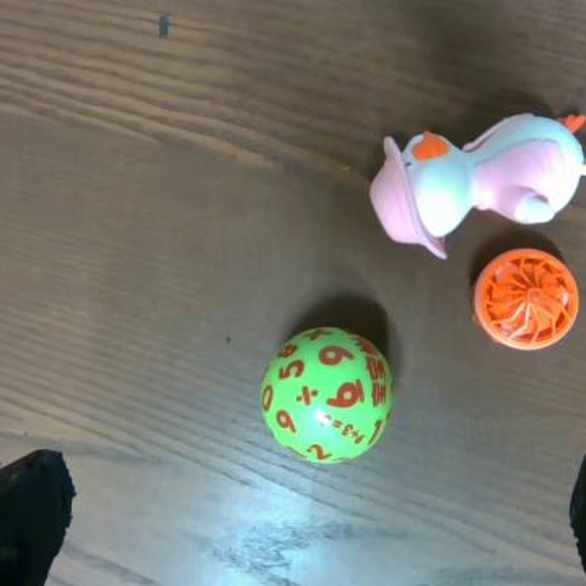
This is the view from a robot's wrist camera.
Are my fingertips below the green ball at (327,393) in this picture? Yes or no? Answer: Yes.
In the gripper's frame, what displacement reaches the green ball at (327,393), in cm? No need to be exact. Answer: Using the gripper's own axes, the move from the fingertips to the green ball at (327,393) is 1 cm right, 7 cm down and 12 cm forward.
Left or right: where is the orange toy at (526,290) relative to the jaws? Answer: To grasp the orange toy at (526,290), the jaws have to slide right.
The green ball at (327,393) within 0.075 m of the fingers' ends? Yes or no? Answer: No
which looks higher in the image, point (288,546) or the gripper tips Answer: The gripper tips are higher in the image.
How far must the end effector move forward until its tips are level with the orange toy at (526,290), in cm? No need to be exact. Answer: The gripper's remaining advance to be level with the orange toy at (526,290) is 17 cm.
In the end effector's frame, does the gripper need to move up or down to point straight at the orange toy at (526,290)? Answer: In the gripper frame, the vertical direction toward the orange toy at (526,290) is down.
